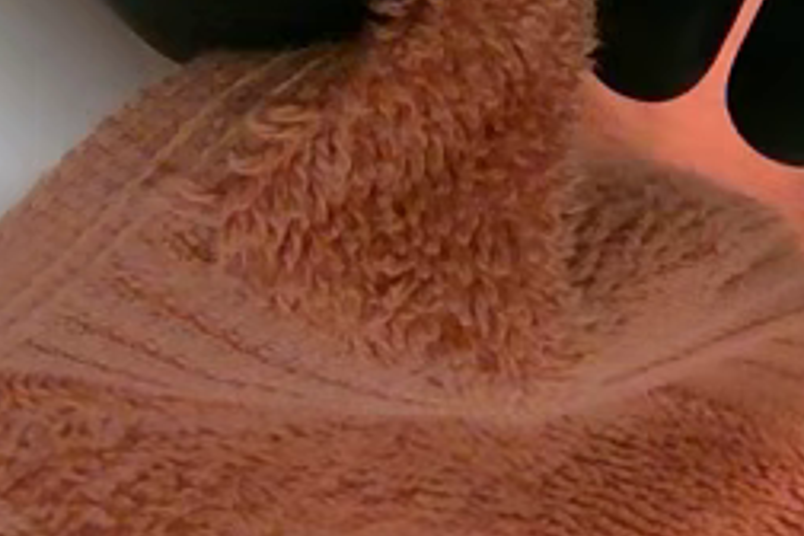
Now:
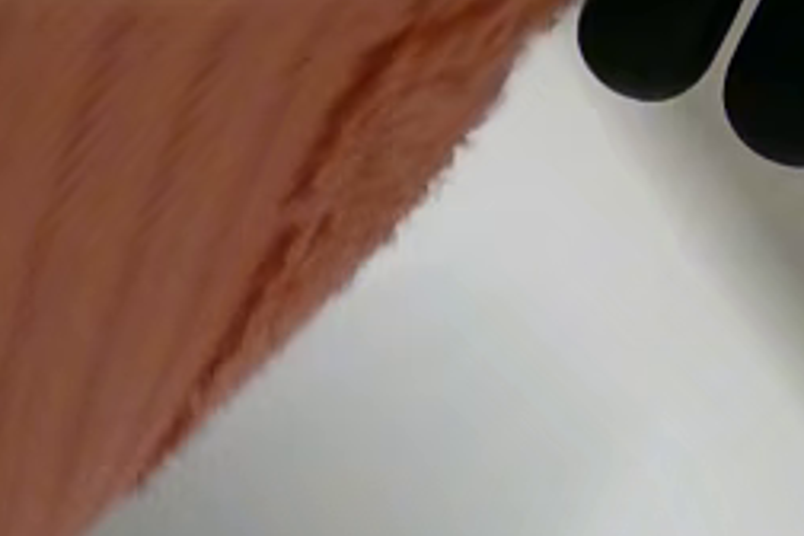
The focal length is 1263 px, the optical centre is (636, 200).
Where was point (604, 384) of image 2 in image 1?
out of view
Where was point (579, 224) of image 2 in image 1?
out of view
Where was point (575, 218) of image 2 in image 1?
out of view
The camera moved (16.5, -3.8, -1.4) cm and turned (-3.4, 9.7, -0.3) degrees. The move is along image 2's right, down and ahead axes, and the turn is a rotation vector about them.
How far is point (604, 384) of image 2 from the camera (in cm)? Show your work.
Match in image 1: out of view, so can't triangulate
Estimated depth: about 50.0 cm
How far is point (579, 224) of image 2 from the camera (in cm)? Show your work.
Match in image 1: out of view, so can't triangulate
Estimated depth: about 55.2 cm
